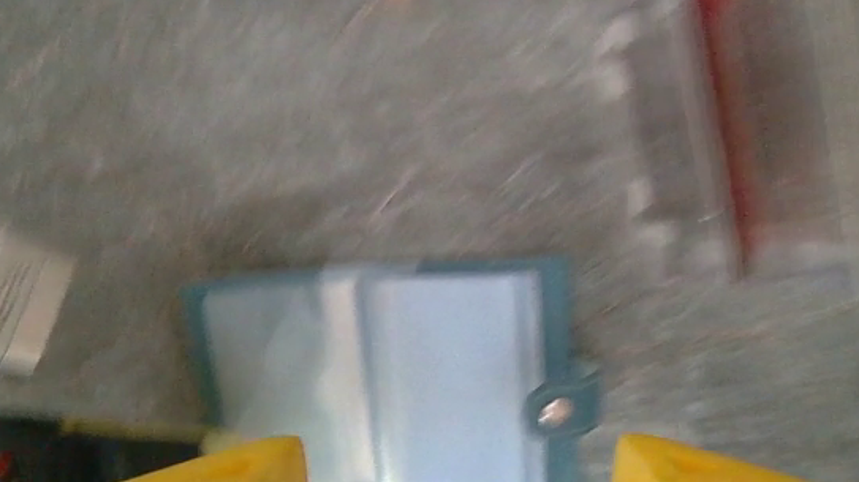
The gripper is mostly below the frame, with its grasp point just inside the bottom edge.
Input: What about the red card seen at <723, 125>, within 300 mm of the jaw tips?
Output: yes
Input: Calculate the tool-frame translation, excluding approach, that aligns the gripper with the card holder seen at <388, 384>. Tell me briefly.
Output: It's 29 mm to the left and 97 mm down.
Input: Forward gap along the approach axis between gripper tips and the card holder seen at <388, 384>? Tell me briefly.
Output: 134 mm or so.
